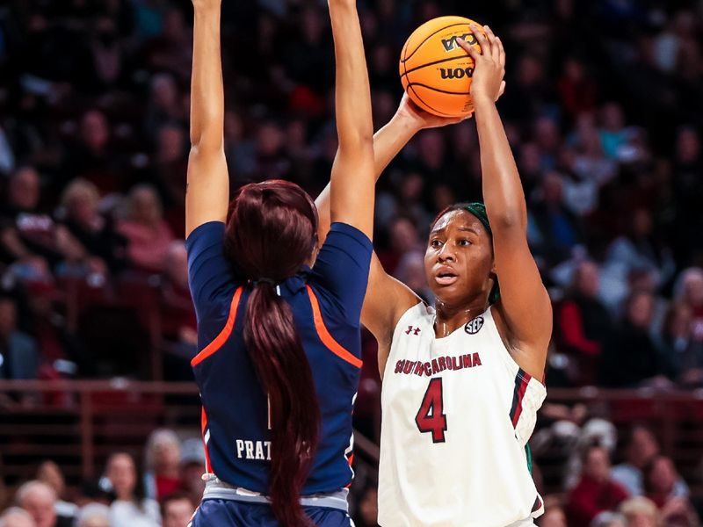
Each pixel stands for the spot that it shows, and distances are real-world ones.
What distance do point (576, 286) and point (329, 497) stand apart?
48.3 feet

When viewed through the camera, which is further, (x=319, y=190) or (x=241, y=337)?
(x=319, y=190)

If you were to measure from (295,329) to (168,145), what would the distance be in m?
14.6

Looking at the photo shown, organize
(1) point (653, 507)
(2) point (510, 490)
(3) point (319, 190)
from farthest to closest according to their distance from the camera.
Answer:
(3) point (319, 190), (1) point (653, 507), (2) point (510, 490)

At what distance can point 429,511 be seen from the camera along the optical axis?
681cm

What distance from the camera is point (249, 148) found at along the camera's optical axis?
21231mm

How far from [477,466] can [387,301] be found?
95 centimetres

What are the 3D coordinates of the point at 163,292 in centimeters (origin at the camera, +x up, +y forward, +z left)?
(-23, 1714, 153)

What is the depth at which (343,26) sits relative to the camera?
19.0 ft

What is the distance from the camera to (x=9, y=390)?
1563cm

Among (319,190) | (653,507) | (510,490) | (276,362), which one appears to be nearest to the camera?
(276,362)

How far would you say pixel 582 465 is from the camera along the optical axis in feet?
54.6

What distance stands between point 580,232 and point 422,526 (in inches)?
630

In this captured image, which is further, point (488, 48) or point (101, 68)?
point (101, 68)

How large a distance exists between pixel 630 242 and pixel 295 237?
17.4 metres

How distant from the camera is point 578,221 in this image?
897 inches

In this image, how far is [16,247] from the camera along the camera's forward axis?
55.9ft

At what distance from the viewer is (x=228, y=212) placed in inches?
225

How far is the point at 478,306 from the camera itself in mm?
7301

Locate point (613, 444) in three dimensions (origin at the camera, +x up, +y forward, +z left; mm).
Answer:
(-1546, 17964, -2234)

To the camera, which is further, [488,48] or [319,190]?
[319,190]

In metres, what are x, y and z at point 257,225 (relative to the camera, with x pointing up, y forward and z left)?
(0.10, 5.47, 0.25)

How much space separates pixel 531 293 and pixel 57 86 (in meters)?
15.3
